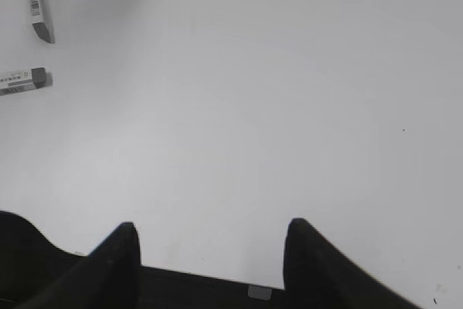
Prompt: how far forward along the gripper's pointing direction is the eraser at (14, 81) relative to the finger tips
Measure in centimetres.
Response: Around 24.0 centimetres.

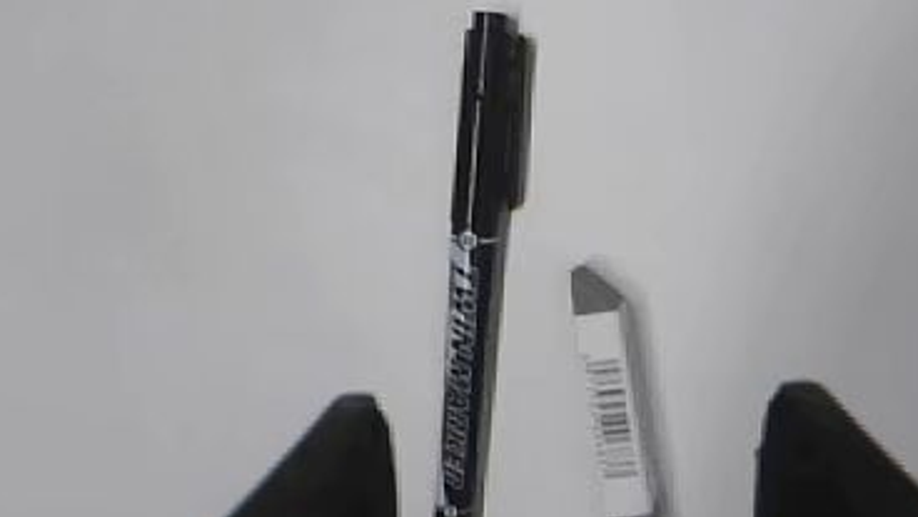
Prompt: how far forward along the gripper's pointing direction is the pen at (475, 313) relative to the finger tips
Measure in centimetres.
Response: Around 13.5 centimetres.

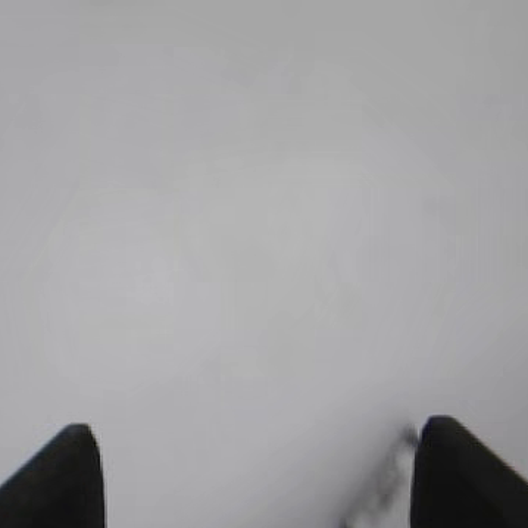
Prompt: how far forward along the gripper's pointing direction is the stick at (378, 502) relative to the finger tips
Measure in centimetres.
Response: Around 15.1 centimetres.

